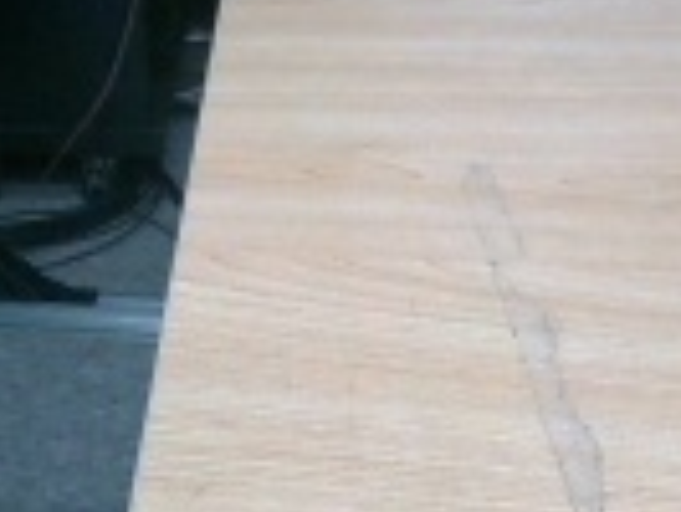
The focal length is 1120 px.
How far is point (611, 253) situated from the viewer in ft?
0.959

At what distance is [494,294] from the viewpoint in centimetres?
27.0

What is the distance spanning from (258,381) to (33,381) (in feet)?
3.588

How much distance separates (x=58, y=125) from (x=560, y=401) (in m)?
1.358

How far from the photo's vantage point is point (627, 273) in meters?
0.282

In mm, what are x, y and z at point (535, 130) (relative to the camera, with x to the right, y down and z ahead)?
(56, -37, 357)

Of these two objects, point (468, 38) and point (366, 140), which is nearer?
point (366, 140)

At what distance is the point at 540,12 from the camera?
0.466m

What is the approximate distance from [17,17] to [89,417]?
1.839ft

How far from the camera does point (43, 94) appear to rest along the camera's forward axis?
4.867 ft

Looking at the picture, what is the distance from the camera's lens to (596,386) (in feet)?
0.788

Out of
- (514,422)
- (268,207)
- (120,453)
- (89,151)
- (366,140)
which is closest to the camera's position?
(514,422)

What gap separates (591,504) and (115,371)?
44.59 inches

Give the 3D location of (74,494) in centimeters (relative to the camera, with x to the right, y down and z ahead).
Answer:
(-27.1, 24.4, 110.1)

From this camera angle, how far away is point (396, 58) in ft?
1.351

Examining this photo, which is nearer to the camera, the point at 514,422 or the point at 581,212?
the point at 514,422

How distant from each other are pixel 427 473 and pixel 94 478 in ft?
3.190

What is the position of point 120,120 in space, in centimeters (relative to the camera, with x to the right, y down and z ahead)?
(-30.1, -18.5, 150.6)

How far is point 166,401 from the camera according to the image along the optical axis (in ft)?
0.731

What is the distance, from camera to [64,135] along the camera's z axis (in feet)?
4.947

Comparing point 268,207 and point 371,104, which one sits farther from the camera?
point 371,104

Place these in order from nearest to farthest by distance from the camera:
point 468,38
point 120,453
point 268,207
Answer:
point 268,207 < point 468,38 < point 120,453

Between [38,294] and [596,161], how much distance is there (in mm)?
1117
